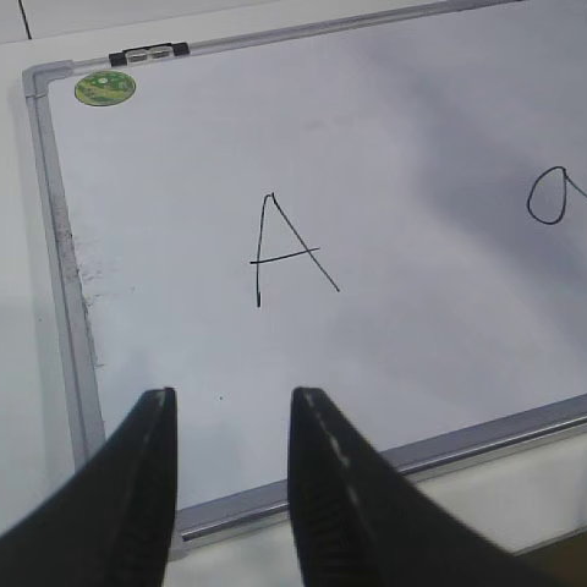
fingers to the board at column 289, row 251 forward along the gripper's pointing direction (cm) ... 29
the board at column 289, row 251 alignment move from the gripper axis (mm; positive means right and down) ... (43, 63)
